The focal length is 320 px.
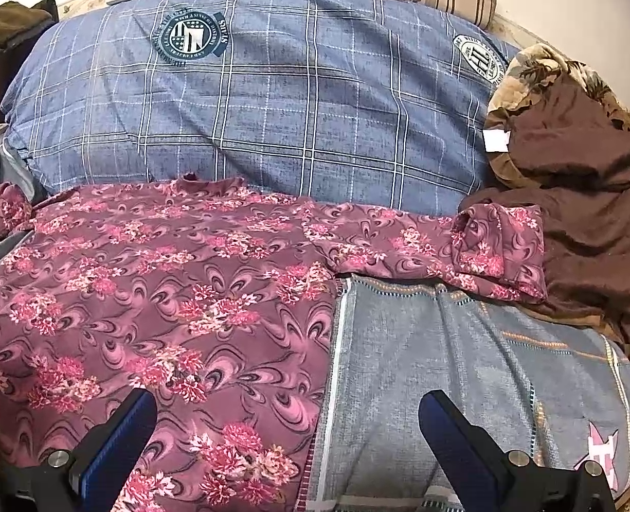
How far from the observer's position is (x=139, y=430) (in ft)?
0.26

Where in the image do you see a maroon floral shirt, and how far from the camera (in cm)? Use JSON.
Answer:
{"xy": [156, 297], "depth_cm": 25.2}

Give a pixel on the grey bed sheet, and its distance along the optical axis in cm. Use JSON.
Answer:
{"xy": [458, 358], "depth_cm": 24.0}

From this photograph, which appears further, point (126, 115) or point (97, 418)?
point (126, 115)

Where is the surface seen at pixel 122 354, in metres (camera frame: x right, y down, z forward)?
(-0.146, 0.072, 0.200)

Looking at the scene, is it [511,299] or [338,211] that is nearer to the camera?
[511,299]

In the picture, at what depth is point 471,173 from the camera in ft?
1.72

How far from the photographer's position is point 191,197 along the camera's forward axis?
1.509ft

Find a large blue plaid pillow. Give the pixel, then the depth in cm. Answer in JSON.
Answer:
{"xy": [269, 100], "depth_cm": 50.6}

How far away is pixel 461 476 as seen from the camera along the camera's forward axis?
6.6 centimetres

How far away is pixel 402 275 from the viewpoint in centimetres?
30.9

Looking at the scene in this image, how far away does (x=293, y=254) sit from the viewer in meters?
0.33

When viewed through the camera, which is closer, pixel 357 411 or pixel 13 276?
pixel 357 411

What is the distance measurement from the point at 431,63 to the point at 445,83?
0.04 meters

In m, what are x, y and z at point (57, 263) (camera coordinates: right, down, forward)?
(-0.294, -0.003, 0.276)

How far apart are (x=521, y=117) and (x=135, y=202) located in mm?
658

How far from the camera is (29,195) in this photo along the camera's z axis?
44.7 centimetres

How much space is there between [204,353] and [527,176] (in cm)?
50.4

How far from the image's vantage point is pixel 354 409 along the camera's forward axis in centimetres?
19.9

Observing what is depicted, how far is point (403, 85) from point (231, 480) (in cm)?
61.1
